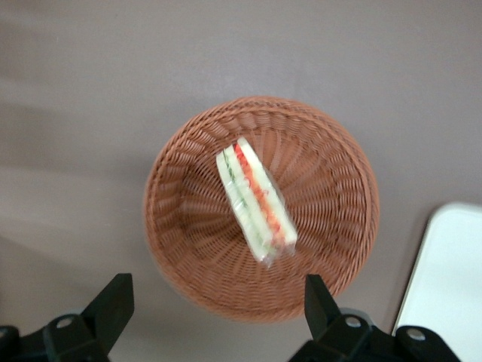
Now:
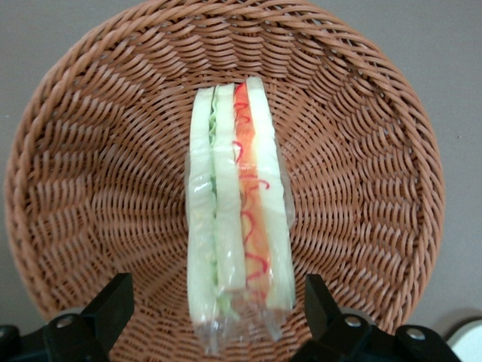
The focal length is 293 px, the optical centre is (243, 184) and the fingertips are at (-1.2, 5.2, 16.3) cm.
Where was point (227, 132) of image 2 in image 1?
[239, 174]
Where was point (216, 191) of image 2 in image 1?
[246, 204]
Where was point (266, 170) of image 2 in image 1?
[264, 185]
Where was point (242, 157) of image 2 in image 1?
[251, 183]
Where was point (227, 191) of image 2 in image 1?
[251, 203]
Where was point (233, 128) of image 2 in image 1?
[242, 170]
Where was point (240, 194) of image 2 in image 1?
[257, 202]
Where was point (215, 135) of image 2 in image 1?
[234, 178]
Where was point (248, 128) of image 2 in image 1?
[248, 168]
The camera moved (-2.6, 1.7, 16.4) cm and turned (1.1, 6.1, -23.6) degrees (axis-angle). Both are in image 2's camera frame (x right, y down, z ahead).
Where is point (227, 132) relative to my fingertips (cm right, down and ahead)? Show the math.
In image 1: (239, 174)
Lens distortion: small
With the camera's turn undone = (239, 174) rotated by (-1.1, -6.1, 23.6) degrees = (212, 172)
Disparity in y = 172 - 132 = 40 px
Pixels from centre = 172 - 184 = -12 px
Depth = (focal length × move down - pixels from centre × move ahead) / disparity = (293 × 1.7 - (-12) × 16.4) / 40 = (498.1 - (-196.8)) / 40 = 694.9 / 40 = 17.4 cm
Right of the camera = (x - centre x) × depth / focal length = (227 - 243) × 17.4 / 293 = -1.0 cm
Down from the camera = (y - centre y) × depth / focal length = (132 - 184) × 17.4 / 293 = -3.1 cm
From the fingertips = (right, down, depth) - fingertips = (-1.0, -3.1, 17.4) - (-1.2, 5.2, 16.3) = (0.2, -8.3, 1.1) cm
Between the fingers? no
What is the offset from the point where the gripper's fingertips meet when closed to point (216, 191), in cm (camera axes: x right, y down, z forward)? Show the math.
In image 1: (246, 204)
Lens distortion: small
With the camera's turn undone = (246, 204) rotated by (-1.1, -6.1, 23.6) degrees = (206, 203)
Disparity in y = 203 - 191 = 12 px
Pixels from centre = 203 - 184 = 19 px
Depth = (focal length × move down - pixels from centre × move ahead) / disparity = (293 × 1.7 - 19 × 16.4) / 12 = (498.1 - 311.6) / 12 = 186.5 / 12 = 15.5 cm
Right of the camera = (x - centre x) × depth / focal length = (216 - 243) × 15.5 / 293 = -1.4 cm
Down from the camera = (y - centre y) × depth / focal length = (191 - 184) × 15.5 / 293 = 0.4 cm
From the fingertips = (right, down, depth) - fingertips = (-1.4, 0.4, 15.5) - (-1.2, 5.2, 16.3) = (-0.2, -4.8, -0.8) cm
Between the fingers? no
